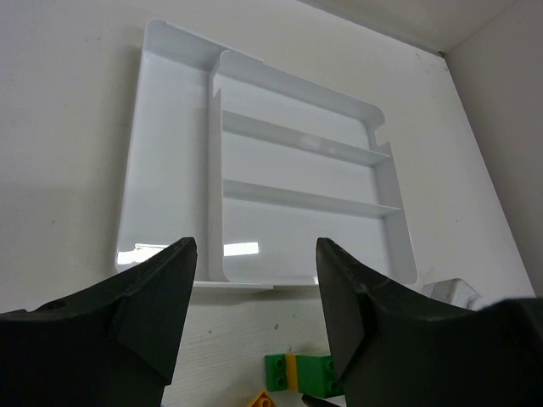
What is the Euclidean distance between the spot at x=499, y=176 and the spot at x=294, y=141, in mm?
541 mm

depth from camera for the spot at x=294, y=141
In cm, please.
The spot at x=294, y=141 sits about 41 cm away.

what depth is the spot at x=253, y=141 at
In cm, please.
Around 39 cm.

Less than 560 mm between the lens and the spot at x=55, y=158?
Yes

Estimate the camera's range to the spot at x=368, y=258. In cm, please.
Around 43 cm.

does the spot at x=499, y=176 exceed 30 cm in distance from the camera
Yes

